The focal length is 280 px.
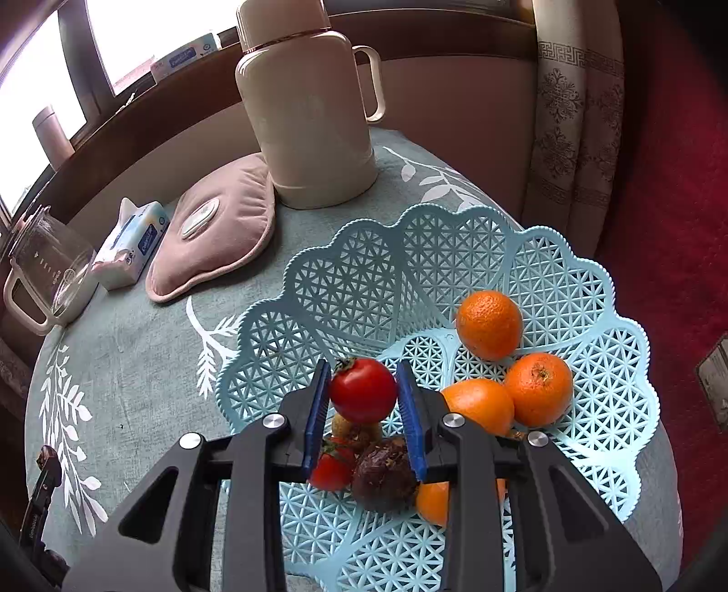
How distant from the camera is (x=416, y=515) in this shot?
4.29 inches

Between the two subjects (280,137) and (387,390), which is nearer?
(387,390)

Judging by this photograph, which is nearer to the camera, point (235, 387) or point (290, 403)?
point (290, 403)

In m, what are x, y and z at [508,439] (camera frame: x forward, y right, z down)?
(0.069, 0.045, 0.043)

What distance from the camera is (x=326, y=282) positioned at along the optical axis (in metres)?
0.17

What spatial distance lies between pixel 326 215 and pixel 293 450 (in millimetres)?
239

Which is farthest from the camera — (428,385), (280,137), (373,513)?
(280,137)

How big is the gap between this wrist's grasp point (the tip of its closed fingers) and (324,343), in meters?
0.04

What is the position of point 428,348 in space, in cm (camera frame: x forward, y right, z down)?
(16.9, 4.2, 3.1)

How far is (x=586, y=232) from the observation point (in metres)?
0.63

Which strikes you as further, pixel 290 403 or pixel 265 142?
pixel 265 142

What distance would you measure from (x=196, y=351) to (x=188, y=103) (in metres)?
0.44

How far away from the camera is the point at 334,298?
171 mm

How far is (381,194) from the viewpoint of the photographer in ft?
0.91

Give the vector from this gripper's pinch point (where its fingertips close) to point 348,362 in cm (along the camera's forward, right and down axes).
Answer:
(-1.7, -0.6, -1.1)

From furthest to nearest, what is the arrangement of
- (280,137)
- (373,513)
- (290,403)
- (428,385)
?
(280,137), (428,385), (373,513), (290,403)

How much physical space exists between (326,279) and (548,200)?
30.87 inches

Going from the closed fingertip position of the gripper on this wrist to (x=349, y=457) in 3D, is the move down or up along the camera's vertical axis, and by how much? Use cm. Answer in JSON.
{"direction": "down", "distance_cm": 3.4}

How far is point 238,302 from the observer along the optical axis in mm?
220

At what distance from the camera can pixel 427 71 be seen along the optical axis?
419 mm

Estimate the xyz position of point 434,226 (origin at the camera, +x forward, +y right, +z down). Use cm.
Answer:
(16.8, 4.6, -4.6)

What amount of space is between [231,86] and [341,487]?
0.55 metres

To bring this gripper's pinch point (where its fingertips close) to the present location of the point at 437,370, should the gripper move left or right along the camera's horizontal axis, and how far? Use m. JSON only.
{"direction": "right", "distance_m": 0.044}

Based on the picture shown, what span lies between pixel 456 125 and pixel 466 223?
535mm

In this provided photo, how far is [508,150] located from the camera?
2.022 ft

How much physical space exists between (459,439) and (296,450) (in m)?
0.04

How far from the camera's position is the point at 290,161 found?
0.25 metres
